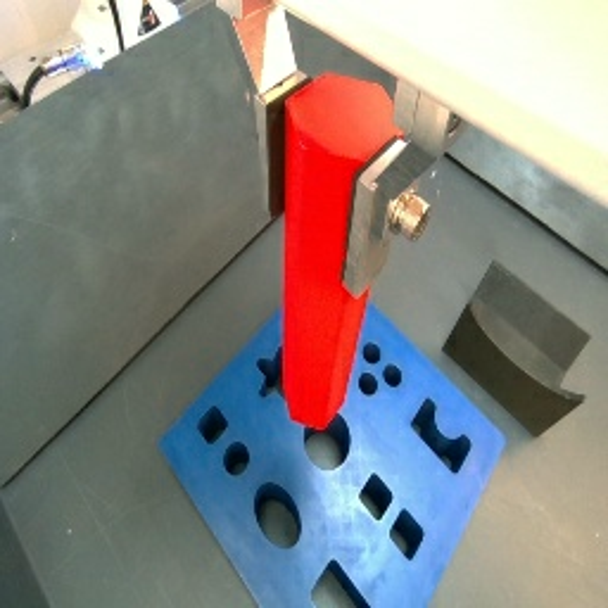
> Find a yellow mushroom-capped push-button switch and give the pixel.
not found
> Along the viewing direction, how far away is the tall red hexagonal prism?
15.7cm
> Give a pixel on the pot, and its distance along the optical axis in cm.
pot not found
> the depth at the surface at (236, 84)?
45.8cm
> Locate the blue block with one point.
(262, 488)
